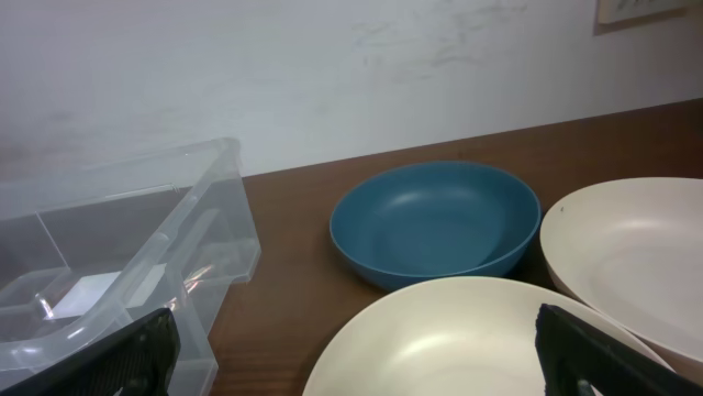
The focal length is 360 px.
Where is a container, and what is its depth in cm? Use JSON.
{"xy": [130, 241], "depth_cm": 45.5}
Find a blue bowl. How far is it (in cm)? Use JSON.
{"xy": [437, 220], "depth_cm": 41.2}
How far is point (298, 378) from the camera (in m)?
0.275
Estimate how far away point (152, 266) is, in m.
0.221
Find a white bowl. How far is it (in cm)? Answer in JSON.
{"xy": [441, 341], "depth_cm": 26.8}
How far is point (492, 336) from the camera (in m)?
0.267
